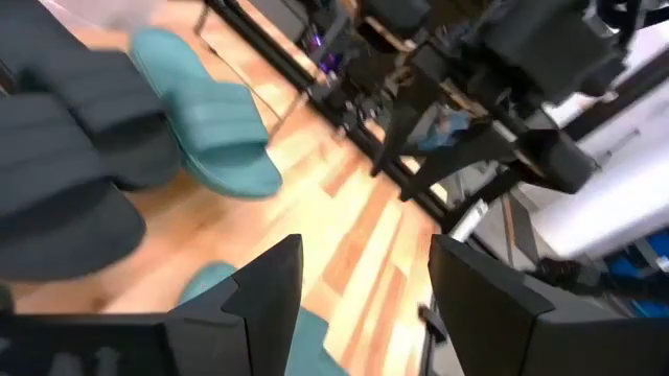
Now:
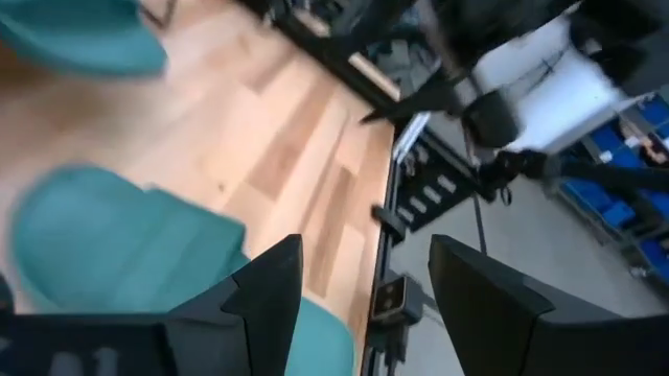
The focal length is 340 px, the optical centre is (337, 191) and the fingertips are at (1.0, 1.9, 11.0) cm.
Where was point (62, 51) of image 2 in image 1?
[220, 179]
